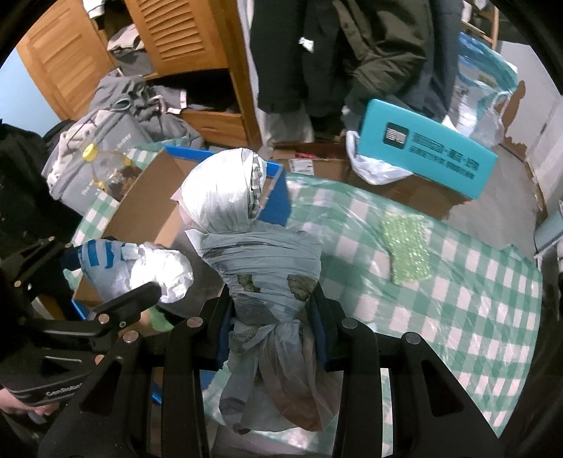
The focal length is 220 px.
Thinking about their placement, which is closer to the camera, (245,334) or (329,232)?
(245,334)

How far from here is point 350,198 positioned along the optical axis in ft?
1.084

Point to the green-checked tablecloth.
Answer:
(457, 299)

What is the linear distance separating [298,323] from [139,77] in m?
1.031

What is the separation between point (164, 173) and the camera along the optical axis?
0.345 m

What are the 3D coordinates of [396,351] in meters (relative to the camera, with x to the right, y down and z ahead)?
(0.046, 0.046, 0.061)

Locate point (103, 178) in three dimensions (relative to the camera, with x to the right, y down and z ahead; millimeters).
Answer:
(-293, -85, 283)

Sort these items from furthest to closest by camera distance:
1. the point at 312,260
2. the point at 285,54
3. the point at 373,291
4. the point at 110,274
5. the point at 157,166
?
the point at 285,54 > the point at 157,166 > the point at 373,291 > the point at 110,274 > the point at 312,260

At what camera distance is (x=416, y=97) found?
328mm

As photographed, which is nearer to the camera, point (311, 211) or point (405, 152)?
point (311, 211)

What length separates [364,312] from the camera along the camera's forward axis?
0.879ft

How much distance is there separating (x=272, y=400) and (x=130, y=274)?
12.1cm

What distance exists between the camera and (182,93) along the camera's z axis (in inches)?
31.61

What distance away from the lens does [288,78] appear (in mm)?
431

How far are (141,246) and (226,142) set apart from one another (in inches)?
34.42

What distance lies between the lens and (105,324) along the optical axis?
0.273 ft

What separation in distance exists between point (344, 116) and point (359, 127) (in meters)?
0.088

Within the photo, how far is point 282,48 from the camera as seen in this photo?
14.54 inches
